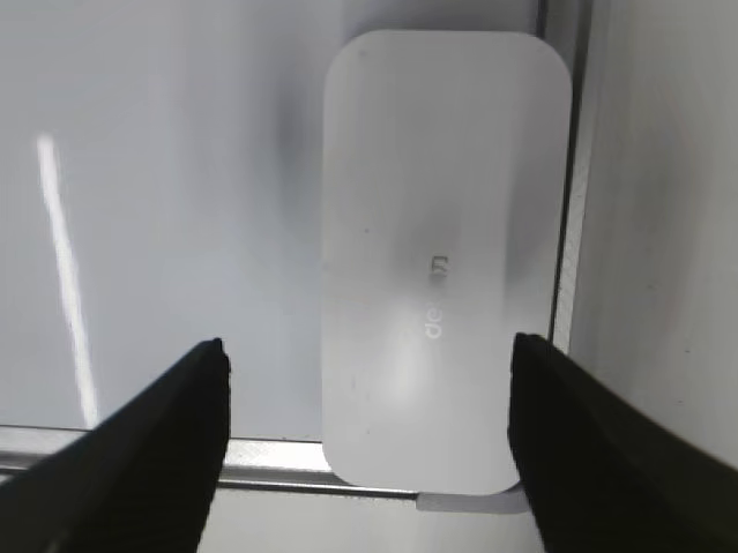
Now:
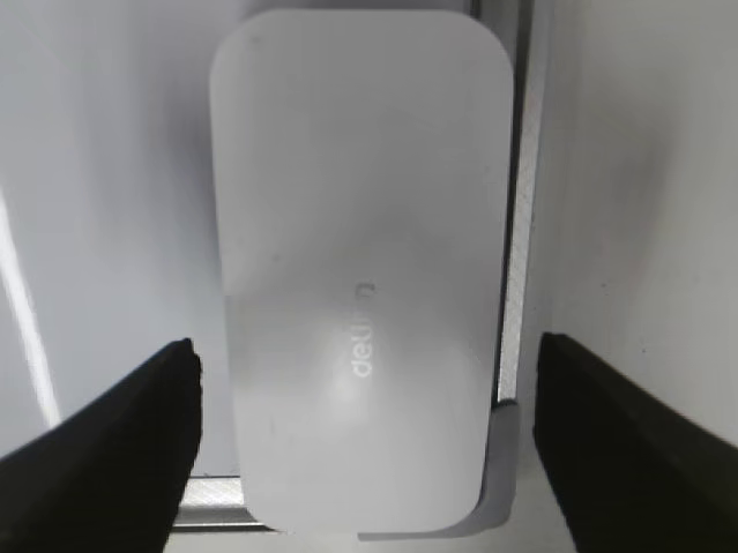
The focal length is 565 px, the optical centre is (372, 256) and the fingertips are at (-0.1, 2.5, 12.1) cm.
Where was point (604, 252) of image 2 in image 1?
[651, 253]
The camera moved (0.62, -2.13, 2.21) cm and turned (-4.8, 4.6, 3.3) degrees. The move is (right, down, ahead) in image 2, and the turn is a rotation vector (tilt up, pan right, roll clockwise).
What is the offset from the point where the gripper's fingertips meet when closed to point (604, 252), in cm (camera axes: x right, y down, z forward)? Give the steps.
Match in image 1: (651, 253)
Lens distortion: small
Without the rotation = (651, 253) rotated by (4.8, -4.6, -3.3) degrees = (596, 192)
Shift in y = 192 - 252 = -60 px
Pixels from centre = 192 - 256 = -64 px
Depth = (focal length * move down - pixels from centre * move ahead) / shift = (565 * (-2.13) - (-64) * 2.21) / (-60) = (-1203.45 - (-141.44)) / (-60) = -1062.01 / (-60) = 17.7 cm
Right of the camera = (x - centre x) * depth / focal length = (604 - 372) * 17.7 / 565 = 7.3 cm
Down from the camera = (y - centre y) * depth / focal length = (252 - 256) * 17.7 / 565 = -0.1 cm
From the fingertips = (right, down, depth) - fingertips = (7.3, -0.1, 17.7) - (-0.1, 2.5, 12.1) = (7.4, -2.6, 5.6) cm
Between the fingers? no
